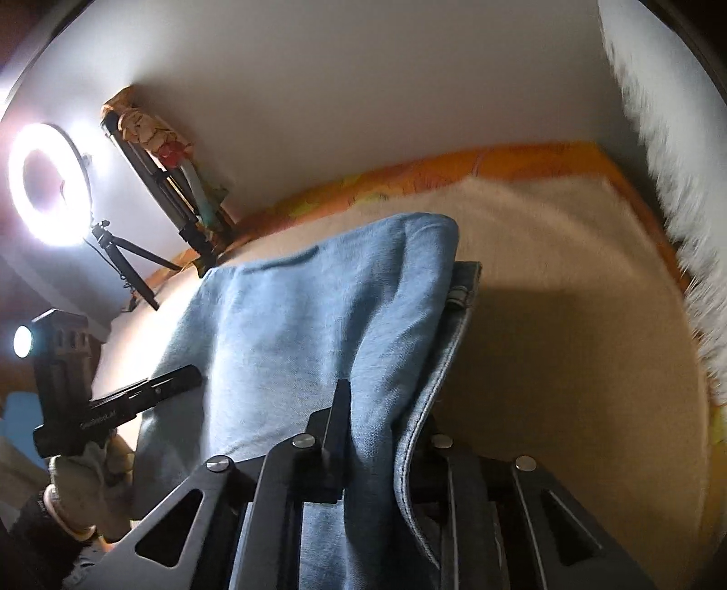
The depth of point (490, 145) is 259 mm.
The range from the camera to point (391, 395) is 92 mm.
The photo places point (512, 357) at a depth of 137 mm.
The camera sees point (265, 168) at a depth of 331 mm.
